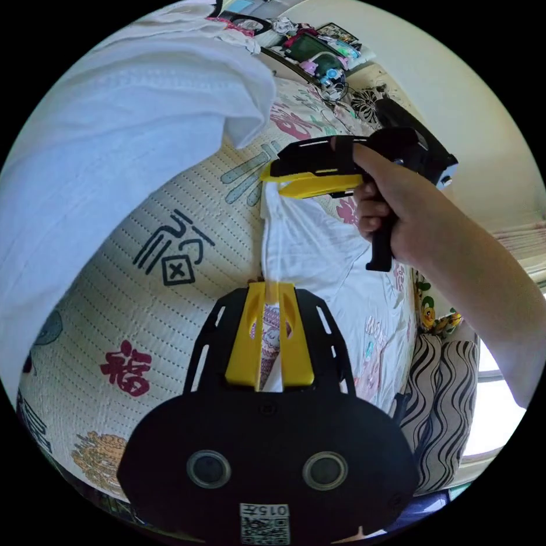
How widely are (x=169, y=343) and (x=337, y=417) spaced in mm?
122

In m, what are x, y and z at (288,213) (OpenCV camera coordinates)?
(0.019, -0.074, 0.198)

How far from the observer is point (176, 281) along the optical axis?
0.12 m

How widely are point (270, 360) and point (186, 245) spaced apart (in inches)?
5.34

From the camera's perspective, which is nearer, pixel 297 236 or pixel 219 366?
pixel 219 366

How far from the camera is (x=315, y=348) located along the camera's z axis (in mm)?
71

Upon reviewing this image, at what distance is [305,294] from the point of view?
0.349 feet

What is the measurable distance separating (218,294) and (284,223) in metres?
0.11

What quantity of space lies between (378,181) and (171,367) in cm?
22.3

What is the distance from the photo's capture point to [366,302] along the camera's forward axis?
0.29 m

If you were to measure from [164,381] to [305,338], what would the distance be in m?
0.12

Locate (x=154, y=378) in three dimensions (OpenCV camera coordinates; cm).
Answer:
(-9.4, 8.2, 9.2)

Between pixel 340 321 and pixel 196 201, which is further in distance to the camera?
pixel 340 321

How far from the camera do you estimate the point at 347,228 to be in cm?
27.1

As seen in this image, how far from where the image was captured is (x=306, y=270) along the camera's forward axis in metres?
0.20

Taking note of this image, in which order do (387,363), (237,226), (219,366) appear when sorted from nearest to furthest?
1. (219,366)
2. (237,226)
3. (387,363)

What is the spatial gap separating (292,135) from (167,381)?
15.28 inches

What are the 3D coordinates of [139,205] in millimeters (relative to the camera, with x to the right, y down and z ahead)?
(-112, -59, 103)

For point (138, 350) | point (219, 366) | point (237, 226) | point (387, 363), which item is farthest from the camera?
point (387, 363)

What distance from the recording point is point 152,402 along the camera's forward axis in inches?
3.34

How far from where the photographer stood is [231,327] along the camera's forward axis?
82 millimetres

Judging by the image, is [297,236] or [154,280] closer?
[154,280]

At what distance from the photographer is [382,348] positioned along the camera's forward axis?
1.035 feet
